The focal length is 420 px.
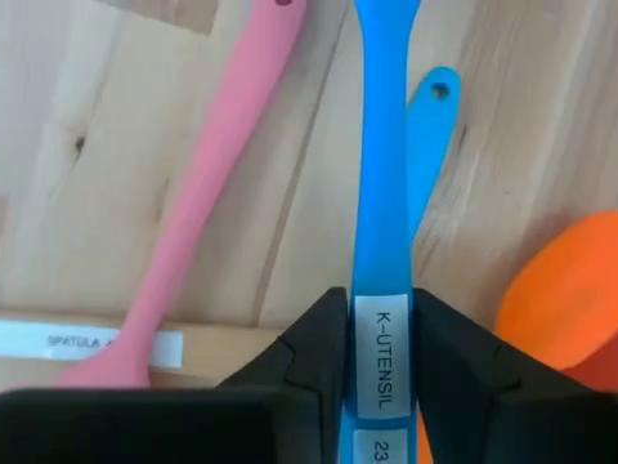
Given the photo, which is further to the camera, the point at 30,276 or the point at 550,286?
the point at 30,276

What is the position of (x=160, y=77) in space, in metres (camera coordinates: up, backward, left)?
(0.054, -0.151, 0.052)

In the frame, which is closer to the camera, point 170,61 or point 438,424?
point 438,424

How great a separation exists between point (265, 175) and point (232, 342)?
0.198 feet

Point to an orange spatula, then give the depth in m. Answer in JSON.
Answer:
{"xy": [582, 290], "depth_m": 0.133}

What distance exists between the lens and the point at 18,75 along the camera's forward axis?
0.152m

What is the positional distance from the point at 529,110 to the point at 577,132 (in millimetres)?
20

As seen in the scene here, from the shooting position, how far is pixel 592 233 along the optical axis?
134 mm

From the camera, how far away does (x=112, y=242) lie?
15.5 cm

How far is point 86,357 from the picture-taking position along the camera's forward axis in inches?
5.96

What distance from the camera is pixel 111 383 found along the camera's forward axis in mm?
146

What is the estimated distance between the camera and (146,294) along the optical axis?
0.150 meters

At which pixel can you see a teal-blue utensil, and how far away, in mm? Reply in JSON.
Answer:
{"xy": [431, 116], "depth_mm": 144}

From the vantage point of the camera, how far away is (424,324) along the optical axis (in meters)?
0.084

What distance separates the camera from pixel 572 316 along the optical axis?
134mm

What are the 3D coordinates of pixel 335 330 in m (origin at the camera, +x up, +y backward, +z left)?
(-0.018, -0.078, -0.005)

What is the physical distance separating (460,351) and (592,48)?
5.64 inches

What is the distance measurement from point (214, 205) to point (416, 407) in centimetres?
9.9

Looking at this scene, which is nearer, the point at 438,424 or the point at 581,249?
the point at 438,424
